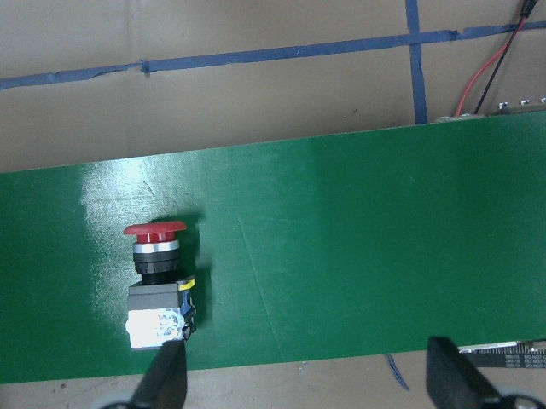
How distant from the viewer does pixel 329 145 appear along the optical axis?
0.271 meters

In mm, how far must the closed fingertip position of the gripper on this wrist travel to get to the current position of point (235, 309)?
121

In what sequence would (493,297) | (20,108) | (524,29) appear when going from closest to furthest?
(493,297)
(524,29)
(20,108)

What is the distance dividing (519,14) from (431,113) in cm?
11.3

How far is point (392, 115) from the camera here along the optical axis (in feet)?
1.114

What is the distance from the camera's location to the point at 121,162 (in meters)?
0.280

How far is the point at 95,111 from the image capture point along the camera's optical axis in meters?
0.355

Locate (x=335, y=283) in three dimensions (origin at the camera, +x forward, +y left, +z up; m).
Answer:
(0.270, -0.041, -0.054)

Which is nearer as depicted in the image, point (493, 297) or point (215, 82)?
point (493, 297)

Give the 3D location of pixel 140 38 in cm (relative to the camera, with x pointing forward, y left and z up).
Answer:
(35.4, 12.0, 14.8)

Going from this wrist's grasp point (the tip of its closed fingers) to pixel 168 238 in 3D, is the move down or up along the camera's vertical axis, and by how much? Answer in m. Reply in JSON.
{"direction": "up", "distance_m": 0.035}

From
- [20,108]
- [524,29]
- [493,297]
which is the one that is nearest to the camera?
[493,297]

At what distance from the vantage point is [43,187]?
28.4 cm

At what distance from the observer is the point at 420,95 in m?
0.338

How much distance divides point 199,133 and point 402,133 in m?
0.173

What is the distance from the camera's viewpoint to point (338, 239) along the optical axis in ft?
0.889

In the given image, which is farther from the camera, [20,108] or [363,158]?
[20,108]

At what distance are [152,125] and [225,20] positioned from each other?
0.370 ft

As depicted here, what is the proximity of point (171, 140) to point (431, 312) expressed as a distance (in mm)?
249

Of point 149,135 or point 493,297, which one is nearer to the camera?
point 493,297

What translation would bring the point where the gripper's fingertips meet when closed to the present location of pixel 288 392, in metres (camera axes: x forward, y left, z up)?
(0.180, 0.000, -0.104)

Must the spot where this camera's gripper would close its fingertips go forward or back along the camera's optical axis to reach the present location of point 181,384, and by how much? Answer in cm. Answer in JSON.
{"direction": "back", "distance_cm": 2.1}

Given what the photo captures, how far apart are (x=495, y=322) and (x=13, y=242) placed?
33.9 centimetres

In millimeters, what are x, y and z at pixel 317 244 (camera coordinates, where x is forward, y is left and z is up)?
(272, -29, -27)

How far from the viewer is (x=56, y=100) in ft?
1.172

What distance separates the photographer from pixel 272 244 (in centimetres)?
27.4

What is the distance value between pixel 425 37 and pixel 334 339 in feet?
0.852
